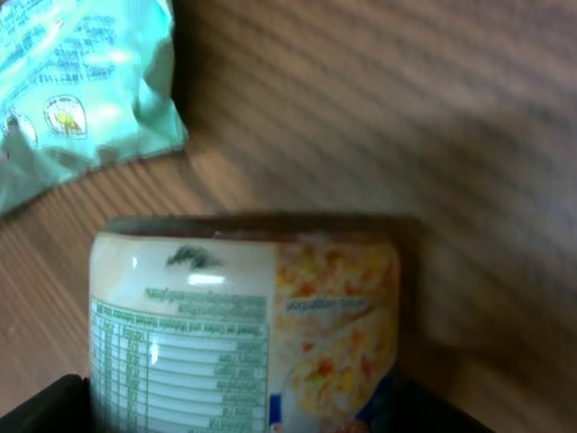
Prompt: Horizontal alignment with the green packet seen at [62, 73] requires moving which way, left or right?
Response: Left

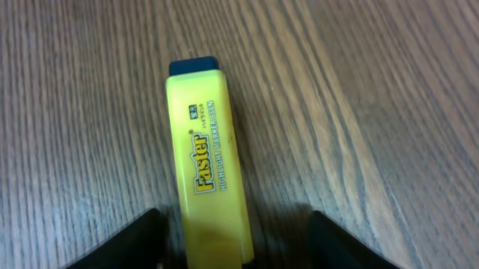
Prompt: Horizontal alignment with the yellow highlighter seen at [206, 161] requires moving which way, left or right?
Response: Left

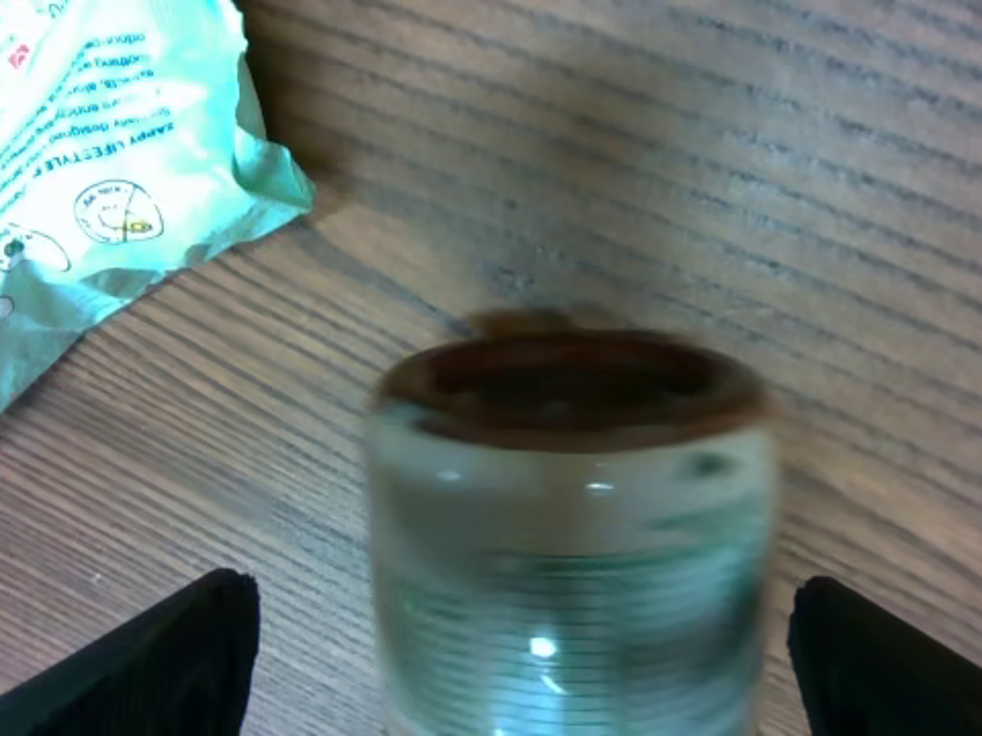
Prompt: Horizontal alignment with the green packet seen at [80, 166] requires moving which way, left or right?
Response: Left

